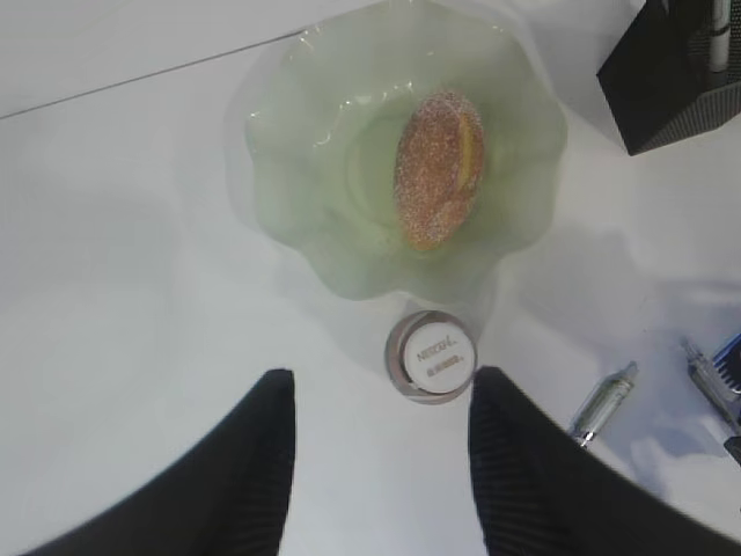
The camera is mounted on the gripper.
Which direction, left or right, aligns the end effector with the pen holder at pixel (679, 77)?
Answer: Right
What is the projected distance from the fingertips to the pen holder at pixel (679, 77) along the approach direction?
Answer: ~26.0 cm
